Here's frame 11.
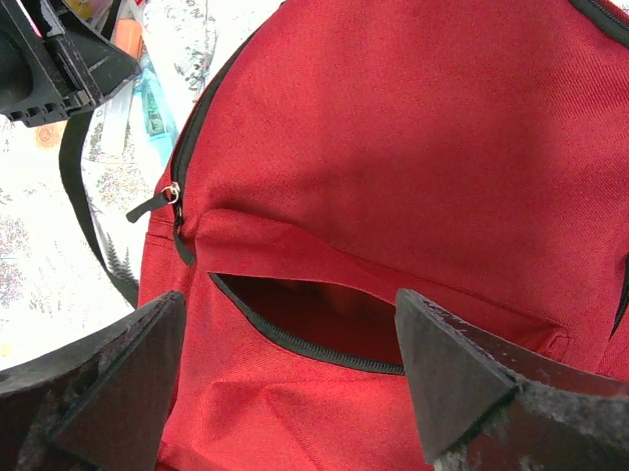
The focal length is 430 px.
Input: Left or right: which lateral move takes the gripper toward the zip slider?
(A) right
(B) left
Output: (B) left
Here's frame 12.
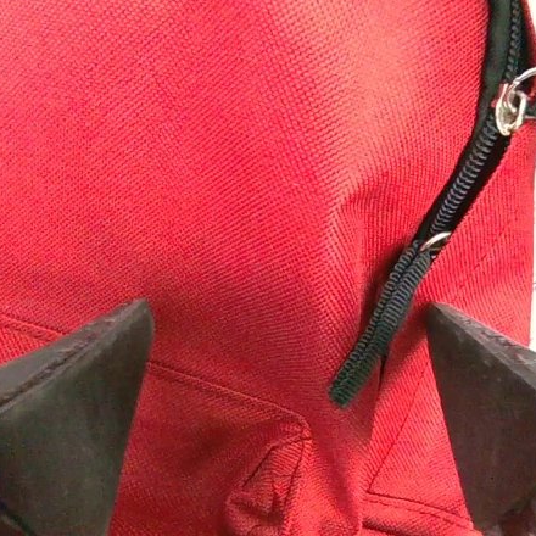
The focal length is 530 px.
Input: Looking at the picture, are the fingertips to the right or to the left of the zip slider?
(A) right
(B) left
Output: (B) left
